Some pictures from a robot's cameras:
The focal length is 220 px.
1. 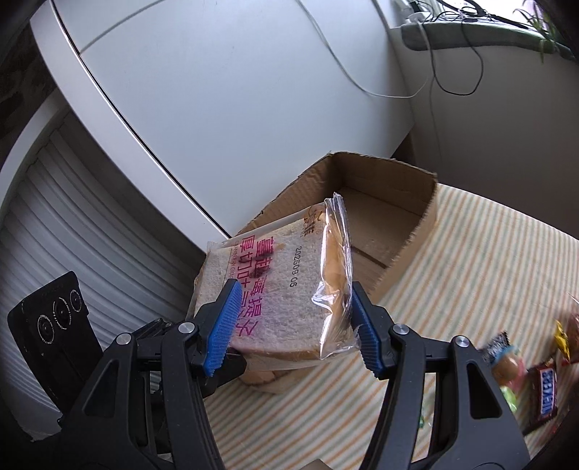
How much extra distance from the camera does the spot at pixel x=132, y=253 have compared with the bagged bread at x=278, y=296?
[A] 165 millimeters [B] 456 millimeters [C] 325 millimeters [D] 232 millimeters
D
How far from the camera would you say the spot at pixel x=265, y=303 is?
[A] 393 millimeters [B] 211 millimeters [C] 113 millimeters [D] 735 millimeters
C
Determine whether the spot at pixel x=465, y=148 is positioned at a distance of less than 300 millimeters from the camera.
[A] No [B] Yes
A
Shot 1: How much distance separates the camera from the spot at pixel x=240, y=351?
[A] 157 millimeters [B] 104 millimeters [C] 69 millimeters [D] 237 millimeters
B
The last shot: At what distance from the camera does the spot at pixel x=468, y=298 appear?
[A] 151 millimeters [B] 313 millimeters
A
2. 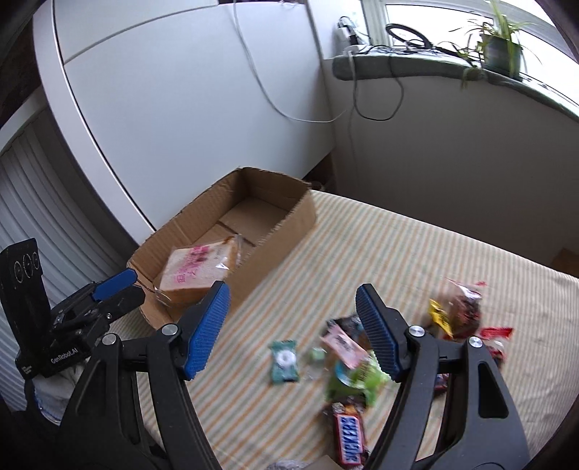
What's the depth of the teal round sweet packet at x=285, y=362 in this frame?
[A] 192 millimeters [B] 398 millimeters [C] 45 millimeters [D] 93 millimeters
A
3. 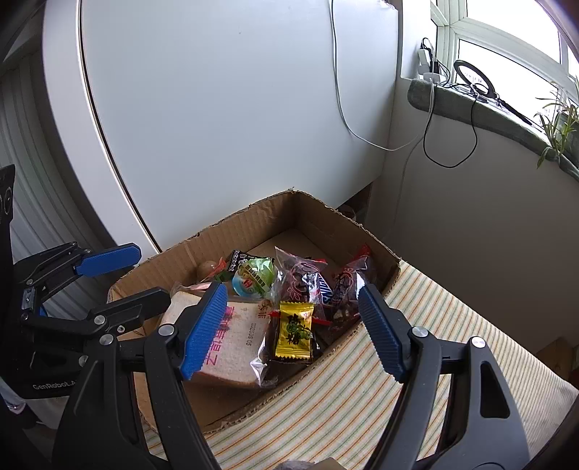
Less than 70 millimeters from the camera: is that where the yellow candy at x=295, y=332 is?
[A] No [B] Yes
A
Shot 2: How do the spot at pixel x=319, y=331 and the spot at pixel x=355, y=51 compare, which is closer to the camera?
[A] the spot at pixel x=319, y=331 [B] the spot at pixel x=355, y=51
A
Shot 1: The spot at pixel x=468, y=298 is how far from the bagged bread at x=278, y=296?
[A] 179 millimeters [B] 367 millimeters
A
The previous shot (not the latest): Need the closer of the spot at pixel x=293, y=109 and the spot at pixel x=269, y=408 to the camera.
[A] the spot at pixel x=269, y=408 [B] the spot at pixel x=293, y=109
A
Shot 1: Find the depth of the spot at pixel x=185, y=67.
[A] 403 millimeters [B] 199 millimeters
B
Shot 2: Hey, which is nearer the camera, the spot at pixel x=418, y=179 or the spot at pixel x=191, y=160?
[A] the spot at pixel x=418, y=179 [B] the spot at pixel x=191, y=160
B
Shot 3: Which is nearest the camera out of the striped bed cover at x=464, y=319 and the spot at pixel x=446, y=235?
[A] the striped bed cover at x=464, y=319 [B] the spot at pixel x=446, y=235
A
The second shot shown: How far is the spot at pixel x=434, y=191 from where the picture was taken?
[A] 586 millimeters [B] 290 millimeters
A
